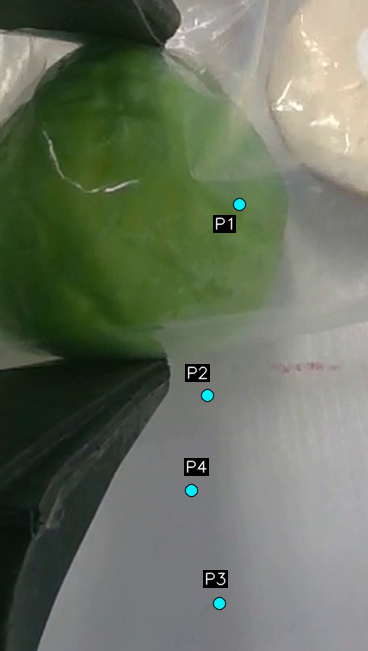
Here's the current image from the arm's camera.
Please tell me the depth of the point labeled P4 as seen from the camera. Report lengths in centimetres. 17.7
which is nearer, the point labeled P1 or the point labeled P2 point labeled P1
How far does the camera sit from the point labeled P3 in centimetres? 17.0
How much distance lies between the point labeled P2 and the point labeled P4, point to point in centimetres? 2.3
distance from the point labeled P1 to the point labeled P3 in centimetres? 10.1
